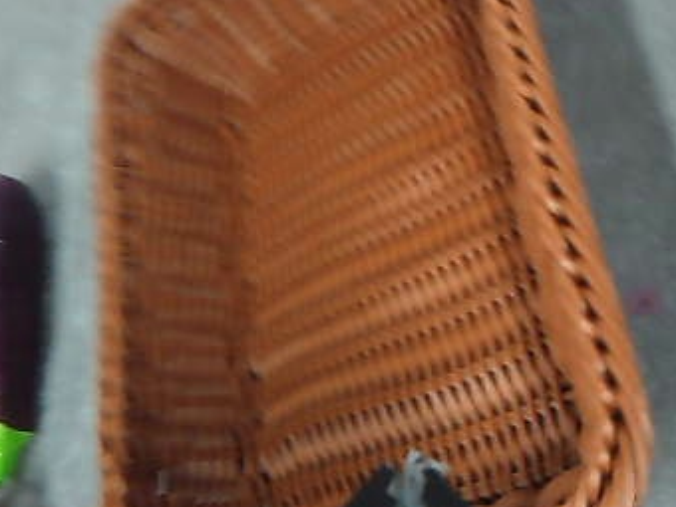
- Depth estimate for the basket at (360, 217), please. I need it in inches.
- ~14.0 in
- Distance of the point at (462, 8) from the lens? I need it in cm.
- ~36.4 cm
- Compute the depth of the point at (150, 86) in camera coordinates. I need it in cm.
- ~39.2 cm
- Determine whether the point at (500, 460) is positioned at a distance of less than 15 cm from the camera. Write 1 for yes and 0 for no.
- 0
